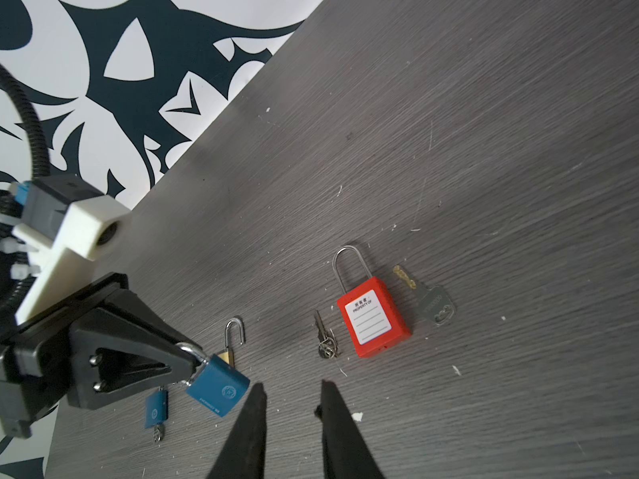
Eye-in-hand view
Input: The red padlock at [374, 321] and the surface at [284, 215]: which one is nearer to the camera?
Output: The red padlock at [374, 321].
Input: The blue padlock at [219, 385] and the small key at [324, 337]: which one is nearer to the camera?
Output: The blue padlock.
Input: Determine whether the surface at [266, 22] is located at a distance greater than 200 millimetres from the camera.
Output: Yep.
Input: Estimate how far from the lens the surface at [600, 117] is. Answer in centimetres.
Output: 18.8 centimetres.
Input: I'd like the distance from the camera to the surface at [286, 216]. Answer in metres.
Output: 0.319 metres.
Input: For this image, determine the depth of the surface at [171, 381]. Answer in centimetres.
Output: 18.3 centimetres.
